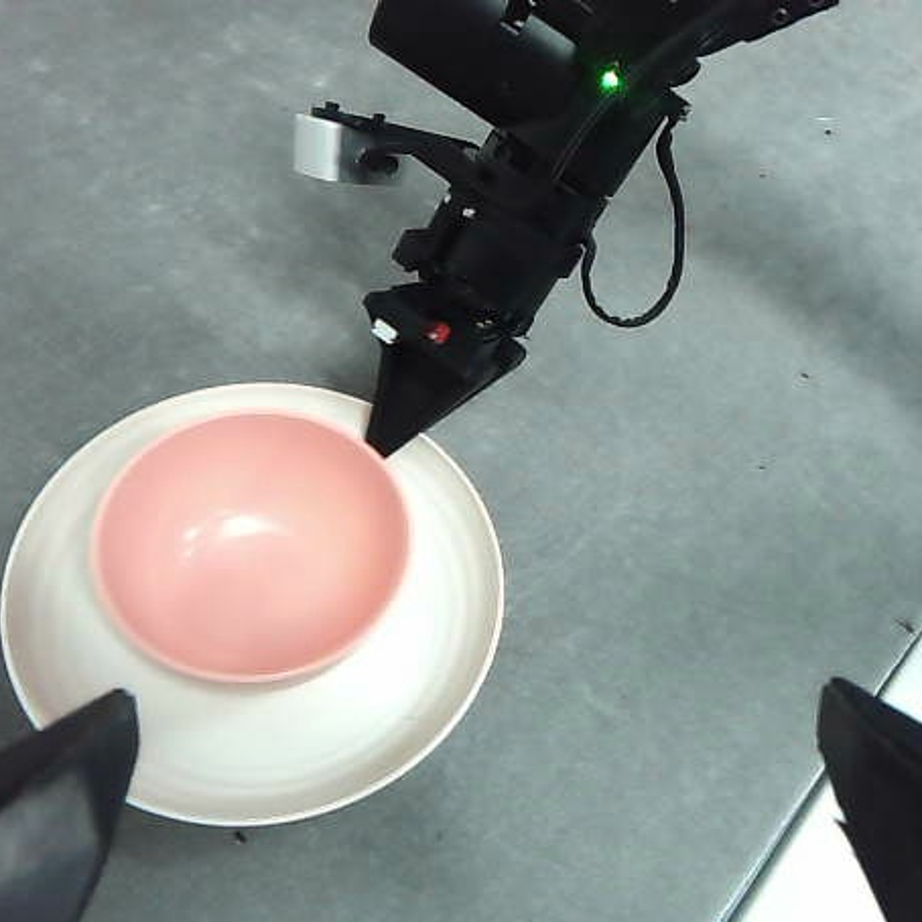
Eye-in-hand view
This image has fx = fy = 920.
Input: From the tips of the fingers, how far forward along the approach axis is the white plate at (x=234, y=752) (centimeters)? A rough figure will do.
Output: 20 cm
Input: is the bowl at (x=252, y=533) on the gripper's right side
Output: no
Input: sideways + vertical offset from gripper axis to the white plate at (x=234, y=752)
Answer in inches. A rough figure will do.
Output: 4 in to the left and 6 in down
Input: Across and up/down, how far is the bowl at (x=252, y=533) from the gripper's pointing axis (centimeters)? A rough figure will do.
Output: 10 cm to the left and 9 cm down
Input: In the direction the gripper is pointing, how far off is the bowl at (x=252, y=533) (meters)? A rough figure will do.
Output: 0.28 m
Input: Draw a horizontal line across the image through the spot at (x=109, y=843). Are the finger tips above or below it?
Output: above
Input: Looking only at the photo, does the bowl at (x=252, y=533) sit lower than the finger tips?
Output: no
